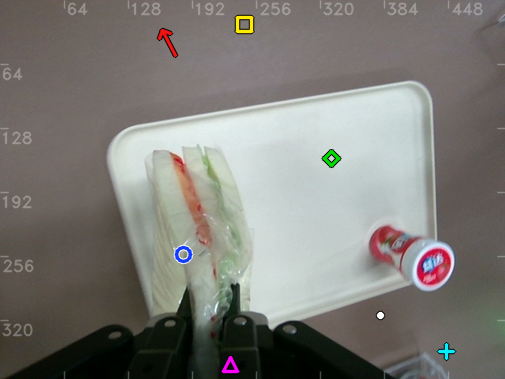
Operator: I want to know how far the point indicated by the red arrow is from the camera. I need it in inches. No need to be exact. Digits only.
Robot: 12
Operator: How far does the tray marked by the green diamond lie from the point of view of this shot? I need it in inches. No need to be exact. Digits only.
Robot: 14
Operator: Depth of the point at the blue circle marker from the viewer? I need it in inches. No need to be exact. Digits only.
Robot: 6
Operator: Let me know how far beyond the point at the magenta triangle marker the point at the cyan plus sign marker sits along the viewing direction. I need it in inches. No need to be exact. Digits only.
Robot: 15
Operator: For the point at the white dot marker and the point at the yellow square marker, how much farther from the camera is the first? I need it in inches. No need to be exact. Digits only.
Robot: 4
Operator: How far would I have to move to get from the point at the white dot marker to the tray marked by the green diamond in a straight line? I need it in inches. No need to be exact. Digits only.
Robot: 9
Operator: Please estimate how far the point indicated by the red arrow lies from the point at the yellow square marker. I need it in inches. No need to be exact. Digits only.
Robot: 3
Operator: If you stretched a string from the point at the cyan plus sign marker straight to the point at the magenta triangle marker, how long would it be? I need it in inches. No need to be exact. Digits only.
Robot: 21
